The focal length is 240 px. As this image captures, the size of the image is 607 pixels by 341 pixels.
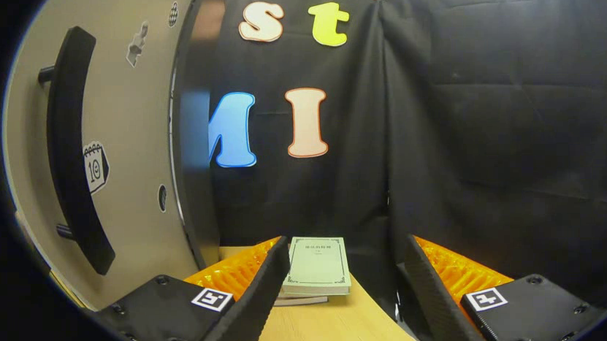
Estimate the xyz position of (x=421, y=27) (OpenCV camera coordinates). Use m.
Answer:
(0.407, -0.583, 0.604)

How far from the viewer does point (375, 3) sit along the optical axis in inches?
28.66

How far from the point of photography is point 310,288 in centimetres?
49.4

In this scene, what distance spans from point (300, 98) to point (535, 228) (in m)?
0.909

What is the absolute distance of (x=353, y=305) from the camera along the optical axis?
54.2cm

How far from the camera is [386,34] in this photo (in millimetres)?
719

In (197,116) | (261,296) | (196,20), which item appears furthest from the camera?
(197,116)

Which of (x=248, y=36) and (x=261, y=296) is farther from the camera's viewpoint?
(x=248, y=36)

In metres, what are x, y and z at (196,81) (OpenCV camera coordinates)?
(-0.221, -0.187, 0.396)

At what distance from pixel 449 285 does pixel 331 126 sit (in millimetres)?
758

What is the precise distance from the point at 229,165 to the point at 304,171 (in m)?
0.256

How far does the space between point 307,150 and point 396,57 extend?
19.98 inches

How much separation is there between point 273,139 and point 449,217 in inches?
25.78

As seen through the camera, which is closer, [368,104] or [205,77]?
[205,77]

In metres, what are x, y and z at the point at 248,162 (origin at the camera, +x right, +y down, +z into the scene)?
(-0.184, -0.027, 0.763)

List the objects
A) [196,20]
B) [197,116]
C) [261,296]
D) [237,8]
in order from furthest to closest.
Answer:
[237,8] > [197,116] > [196,20] > [261,296]

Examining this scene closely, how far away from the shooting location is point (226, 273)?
4.21 inches

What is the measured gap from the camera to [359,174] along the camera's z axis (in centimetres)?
81.3

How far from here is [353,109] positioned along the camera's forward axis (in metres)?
0.791

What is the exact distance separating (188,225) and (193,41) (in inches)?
13.97

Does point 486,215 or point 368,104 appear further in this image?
point 368,104

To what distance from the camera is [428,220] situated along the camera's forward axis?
68.4cm

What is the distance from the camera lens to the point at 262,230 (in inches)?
31.77
